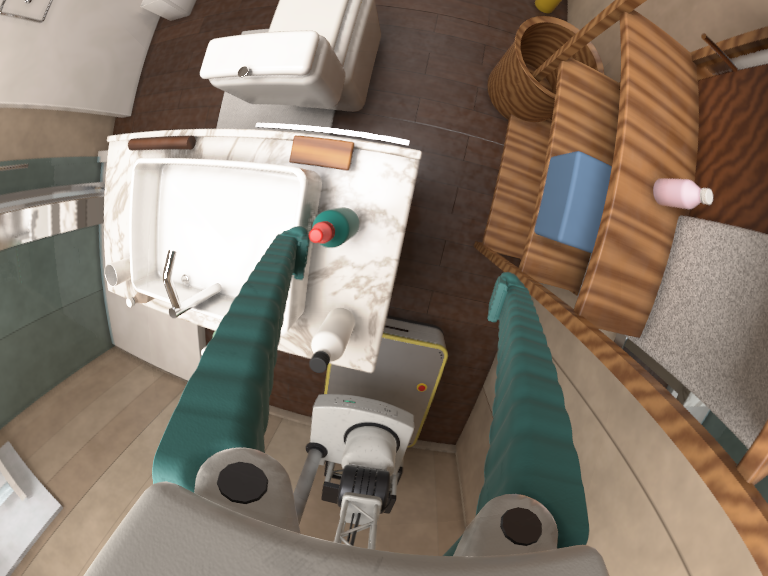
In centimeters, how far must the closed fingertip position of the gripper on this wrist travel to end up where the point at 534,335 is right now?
17.0

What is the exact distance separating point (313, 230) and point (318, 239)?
0.015 m

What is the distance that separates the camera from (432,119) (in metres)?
1.237

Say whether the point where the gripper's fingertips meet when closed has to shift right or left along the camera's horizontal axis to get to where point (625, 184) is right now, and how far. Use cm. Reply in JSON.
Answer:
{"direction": "right", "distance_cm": 44.4}

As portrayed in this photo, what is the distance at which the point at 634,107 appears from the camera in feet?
1.213

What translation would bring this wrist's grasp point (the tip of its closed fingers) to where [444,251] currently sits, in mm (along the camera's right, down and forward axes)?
(273, -158, 1118)

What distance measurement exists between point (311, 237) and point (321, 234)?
1.6cm

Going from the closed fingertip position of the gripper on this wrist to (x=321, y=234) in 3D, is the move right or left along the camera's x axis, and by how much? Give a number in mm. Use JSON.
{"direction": "left", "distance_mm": 109}

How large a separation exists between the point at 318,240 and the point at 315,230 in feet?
0.051

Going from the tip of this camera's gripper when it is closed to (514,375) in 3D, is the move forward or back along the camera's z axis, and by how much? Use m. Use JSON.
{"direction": "back", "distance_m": 0.187}

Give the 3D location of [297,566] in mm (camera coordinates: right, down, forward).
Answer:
(-11, 34, 25)

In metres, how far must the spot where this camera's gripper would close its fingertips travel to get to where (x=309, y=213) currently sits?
0.333

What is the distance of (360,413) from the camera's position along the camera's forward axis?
96.2cm

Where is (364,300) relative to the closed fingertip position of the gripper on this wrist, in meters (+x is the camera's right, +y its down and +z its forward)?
(-0.061, 0.046, 0.369)

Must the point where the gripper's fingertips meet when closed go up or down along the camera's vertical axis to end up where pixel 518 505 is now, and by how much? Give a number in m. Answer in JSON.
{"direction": "down", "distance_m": 0.062}

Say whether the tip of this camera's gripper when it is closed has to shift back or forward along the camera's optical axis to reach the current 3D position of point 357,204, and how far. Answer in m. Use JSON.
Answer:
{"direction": "forward", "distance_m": 0.307}

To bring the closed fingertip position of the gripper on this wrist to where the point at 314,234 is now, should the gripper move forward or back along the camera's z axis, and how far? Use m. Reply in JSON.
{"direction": "forward", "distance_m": 0.129}

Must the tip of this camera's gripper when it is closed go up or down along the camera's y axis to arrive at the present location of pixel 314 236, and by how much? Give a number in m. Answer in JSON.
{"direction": "up", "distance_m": 0.058}

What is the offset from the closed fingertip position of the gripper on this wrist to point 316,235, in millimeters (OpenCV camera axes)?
(-117, -59, 129)

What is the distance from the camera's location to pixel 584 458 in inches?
25.04
